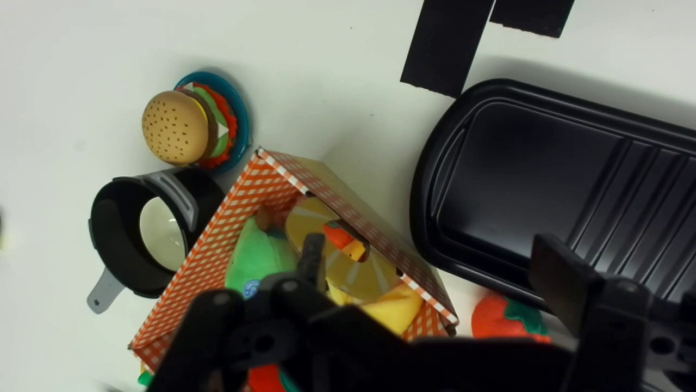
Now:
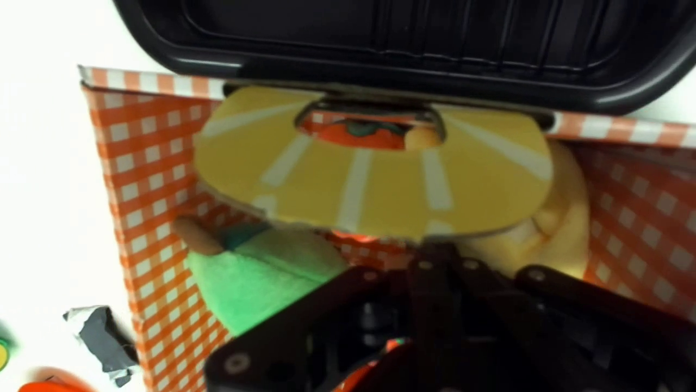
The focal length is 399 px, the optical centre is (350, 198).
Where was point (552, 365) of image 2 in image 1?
on the gripper
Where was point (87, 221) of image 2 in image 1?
hidden
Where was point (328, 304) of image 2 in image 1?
on the gripper
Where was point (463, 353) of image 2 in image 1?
on the gripper
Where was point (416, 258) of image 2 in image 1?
on the gripper
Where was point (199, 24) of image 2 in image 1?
[445, 233]
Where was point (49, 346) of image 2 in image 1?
hidden
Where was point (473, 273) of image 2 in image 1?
on the gripper
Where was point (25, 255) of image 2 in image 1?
hidden
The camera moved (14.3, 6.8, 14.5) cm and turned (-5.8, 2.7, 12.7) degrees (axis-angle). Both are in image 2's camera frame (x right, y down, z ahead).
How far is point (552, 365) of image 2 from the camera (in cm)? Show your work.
In image 1: it moves with the camera, so can't triangulate
Estimated depth ≈ 7.7 cm
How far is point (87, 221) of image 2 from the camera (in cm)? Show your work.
In image 1: hidden, so can't triangulate
Estimated depth ≈ 28.6 cm
